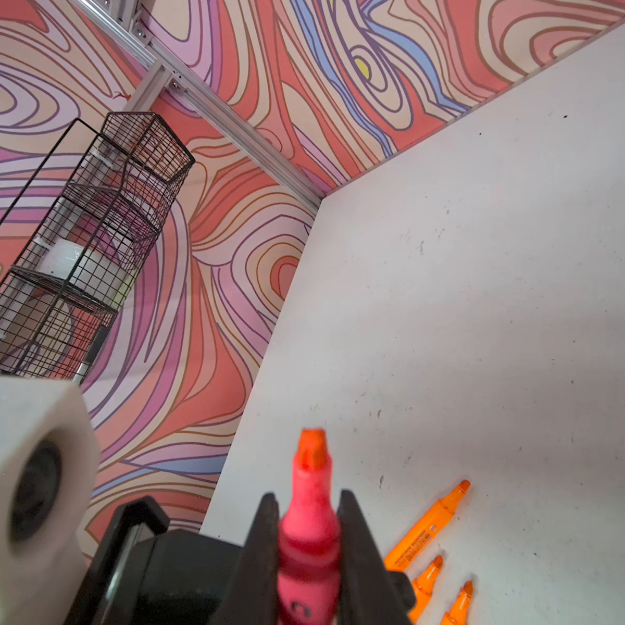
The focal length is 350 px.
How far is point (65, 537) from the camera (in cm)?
8.9
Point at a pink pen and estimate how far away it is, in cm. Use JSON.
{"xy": [308, 528], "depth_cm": 7.2}
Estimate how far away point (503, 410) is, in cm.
27.9
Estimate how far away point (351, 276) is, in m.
0.539
